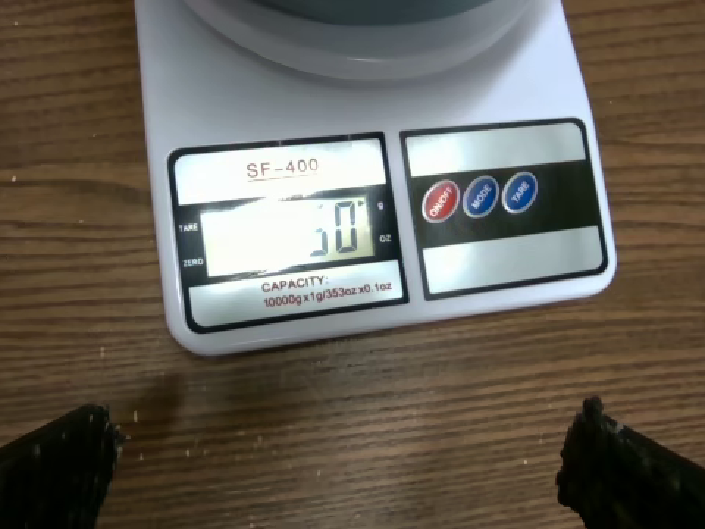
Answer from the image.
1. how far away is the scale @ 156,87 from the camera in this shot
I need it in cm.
Approx. 14.8 cm
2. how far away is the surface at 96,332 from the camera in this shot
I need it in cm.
Approx. 15.0 cm
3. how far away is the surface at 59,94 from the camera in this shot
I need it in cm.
Approx. 16.5 cm
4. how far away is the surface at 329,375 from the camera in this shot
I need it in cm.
Approx. 15.9 cm
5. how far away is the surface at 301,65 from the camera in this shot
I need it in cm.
Approx. 14.7 cm
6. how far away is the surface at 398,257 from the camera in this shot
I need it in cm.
Approx. 15.3 cm
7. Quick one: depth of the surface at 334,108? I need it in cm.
Approx. 15.4 cm
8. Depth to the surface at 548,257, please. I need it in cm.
Approx. 16.2 cm
